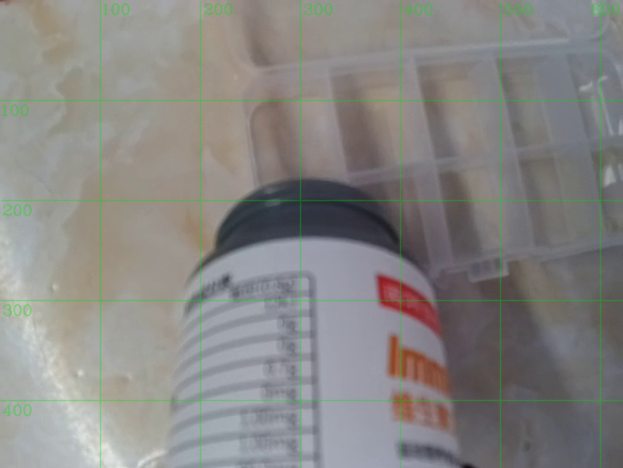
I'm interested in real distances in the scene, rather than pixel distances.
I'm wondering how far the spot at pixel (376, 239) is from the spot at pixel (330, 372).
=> approx 3 cm
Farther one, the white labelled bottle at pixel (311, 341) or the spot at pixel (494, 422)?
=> The spot at pixel (494, 422) is further away.
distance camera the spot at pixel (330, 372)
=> Approximately 7 cm.
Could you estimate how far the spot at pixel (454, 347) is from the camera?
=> It's about 15 cm away.
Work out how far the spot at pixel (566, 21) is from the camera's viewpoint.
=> 16 cm or so.
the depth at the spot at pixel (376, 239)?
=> Roughly 9 cm from the viewpoint.
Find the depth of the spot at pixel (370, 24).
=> 16 cm.
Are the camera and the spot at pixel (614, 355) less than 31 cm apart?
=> Yes.
